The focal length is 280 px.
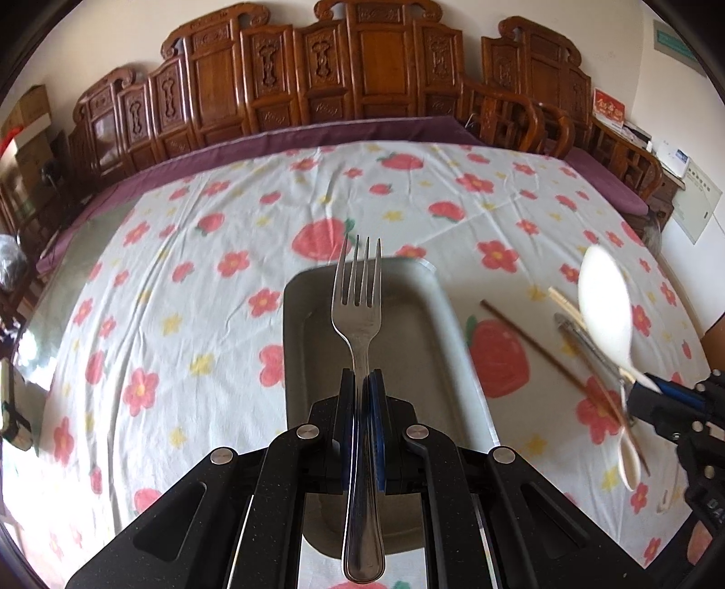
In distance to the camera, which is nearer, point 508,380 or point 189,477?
point 189,477

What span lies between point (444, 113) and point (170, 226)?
112.6 centimetres

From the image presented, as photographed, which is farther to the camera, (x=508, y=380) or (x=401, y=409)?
(x=508, y=380)

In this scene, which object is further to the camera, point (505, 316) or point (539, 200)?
point (539, 200)

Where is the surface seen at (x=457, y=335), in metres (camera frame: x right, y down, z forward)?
(0.066, 0.019, 0.183)

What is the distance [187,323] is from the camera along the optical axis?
0.260m

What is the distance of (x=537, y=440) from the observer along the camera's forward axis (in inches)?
7.09

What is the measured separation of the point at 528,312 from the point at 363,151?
1.378ft

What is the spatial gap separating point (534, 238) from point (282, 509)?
40.3 cm

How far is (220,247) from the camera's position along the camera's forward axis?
0.328m

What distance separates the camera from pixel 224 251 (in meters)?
0.323

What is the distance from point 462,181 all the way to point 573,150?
3.622 ft

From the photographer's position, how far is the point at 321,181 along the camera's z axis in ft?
1.349

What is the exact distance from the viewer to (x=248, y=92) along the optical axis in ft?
2.675

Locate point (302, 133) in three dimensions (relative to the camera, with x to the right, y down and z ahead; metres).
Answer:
(-0.221, -0.643, 0.863)

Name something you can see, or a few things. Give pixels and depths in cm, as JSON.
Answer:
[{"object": "metal tray", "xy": [457, 345], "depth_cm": 18.6}, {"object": "steel fork", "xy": [357, 309], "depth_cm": 15.6}]

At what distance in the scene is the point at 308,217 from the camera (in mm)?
353

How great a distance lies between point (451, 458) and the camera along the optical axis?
6.6cm
